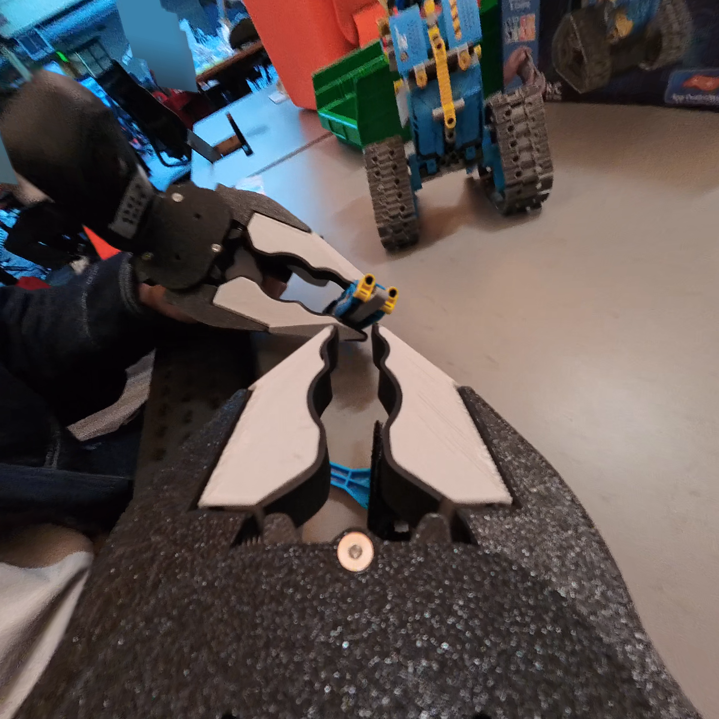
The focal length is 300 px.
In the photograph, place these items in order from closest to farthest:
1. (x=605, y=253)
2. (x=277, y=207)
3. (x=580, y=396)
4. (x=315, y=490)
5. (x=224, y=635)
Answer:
(x=224, y=635) < (x=315, y=490) < (x=580, y=396) < (x=277, y=207) < (x=605, y=253)

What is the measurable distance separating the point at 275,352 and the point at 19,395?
214 millimetres

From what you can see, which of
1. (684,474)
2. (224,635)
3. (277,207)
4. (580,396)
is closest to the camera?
(224,635)

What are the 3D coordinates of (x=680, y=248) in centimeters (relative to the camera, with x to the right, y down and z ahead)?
(22.6, -7.8, 21.2)

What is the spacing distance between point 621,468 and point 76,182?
0.918 ft

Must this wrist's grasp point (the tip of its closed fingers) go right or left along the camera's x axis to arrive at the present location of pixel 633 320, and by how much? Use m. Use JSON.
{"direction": "right", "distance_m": 0.175}

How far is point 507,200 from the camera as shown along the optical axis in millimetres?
272

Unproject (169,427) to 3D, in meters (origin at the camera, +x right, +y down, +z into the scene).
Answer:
(-0.149, 0.054, 0.237)

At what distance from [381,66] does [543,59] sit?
20.6 centimetres

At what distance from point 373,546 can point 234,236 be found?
0.21m

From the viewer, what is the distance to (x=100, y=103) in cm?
12.5

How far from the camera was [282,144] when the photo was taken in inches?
28.11

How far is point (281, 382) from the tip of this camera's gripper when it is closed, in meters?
0.06

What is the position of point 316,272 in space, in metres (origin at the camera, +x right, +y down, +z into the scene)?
(-0.029, -0.059, 0.205)

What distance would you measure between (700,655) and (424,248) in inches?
11.83

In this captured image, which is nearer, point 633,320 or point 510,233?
point 633,320

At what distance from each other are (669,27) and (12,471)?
66.3cm

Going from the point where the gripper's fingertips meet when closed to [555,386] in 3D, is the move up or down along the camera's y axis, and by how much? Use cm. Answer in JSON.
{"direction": "down", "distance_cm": 3.2}

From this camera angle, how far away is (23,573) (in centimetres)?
21.1

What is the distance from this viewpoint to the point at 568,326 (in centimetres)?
20.4

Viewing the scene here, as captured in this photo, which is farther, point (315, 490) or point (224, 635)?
point (315, 490)

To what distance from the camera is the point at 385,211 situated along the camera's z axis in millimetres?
287

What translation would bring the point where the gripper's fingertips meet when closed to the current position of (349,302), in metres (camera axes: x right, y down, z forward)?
(-0.005, -0.020, 0.032)

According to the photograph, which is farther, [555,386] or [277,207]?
[277,207]

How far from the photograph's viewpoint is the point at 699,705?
103 millimetres

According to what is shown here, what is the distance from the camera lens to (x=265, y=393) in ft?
0.30

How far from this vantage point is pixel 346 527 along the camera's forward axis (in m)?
0.17
